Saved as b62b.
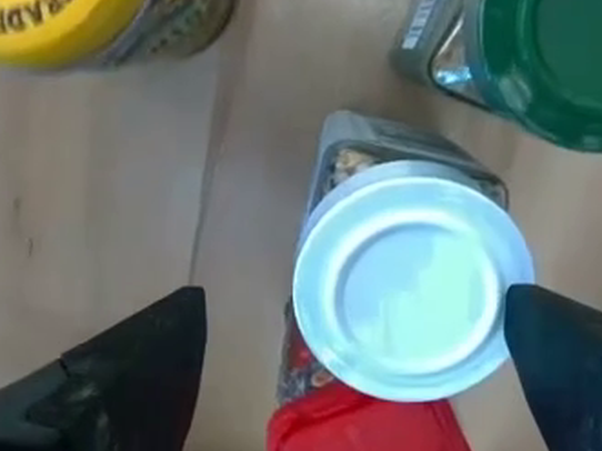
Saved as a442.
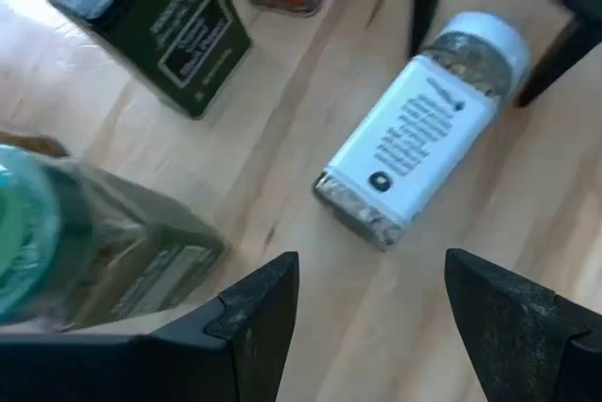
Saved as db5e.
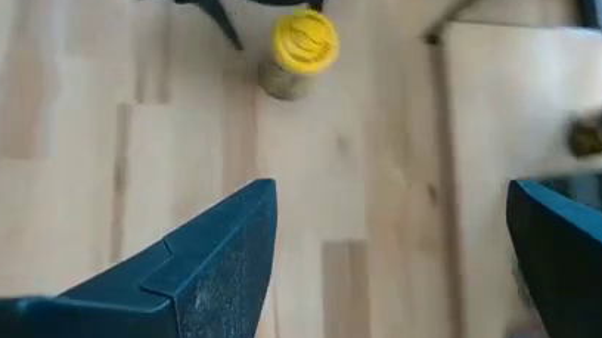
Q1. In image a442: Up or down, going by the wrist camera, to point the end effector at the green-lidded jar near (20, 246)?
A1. up

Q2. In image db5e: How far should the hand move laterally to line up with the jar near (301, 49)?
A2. 1.7 inches left

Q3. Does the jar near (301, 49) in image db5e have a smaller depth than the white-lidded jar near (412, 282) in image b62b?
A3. no

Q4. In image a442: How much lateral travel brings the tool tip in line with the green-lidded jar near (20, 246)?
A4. 3.2 inches left

